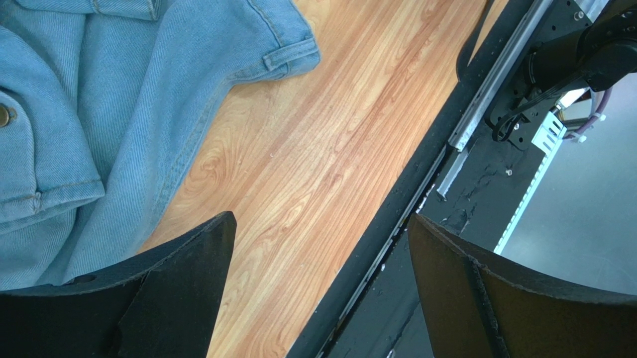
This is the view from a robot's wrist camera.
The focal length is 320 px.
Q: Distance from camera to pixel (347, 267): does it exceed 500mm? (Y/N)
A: N
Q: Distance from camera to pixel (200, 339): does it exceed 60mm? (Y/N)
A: Y
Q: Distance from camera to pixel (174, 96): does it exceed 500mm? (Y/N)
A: N
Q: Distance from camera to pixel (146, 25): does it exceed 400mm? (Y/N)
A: N
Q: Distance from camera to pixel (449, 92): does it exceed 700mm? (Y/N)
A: N
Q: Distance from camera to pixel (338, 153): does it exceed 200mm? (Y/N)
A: Y
